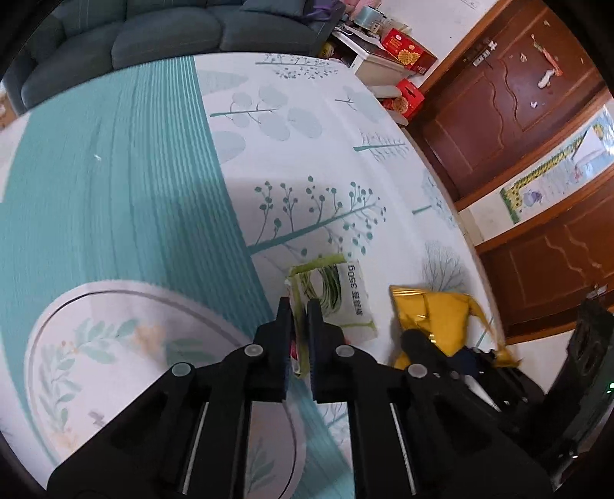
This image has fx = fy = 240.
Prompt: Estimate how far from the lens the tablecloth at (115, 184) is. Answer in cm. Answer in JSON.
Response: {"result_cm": 13}

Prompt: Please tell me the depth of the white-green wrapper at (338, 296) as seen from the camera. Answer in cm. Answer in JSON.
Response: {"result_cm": 14}

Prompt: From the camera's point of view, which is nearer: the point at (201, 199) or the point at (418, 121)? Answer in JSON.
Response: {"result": "point at (201, 199)"}

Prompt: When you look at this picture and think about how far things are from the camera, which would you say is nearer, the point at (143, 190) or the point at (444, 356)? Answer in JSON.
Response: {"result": "point at (444, 356)"}

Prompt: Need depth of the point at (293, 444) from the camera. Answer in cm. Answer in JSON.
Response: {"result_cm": 11}

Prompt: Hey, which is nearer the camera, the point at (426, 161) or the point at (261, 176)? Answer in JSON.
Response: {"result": "point at (261, 176)"}

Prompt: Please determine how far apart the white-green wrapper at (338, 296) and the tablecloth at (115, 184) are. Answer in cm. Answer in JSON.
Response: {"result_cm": 17}

